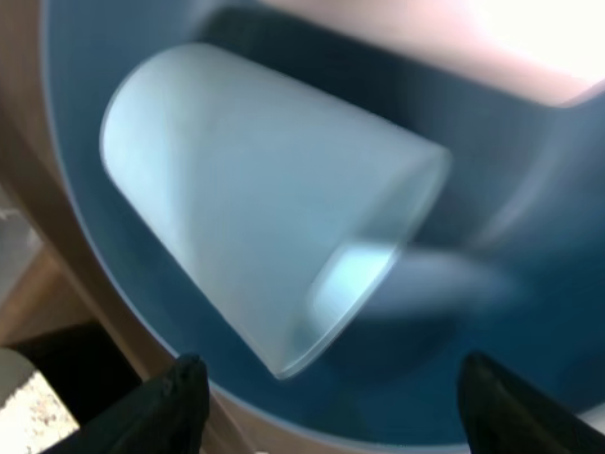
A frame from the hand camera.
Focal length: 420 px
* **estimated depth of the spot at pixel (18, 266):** 24 cm
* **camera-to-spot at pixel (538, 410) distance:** 6 cm
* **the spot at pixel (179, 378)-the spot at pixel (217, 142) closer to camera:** The spot at pixel (179, 378)
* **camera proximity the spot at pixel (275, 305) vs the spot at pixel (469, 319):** The spot at pixel (275, 305)
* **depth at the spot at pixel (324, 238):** 9 cm
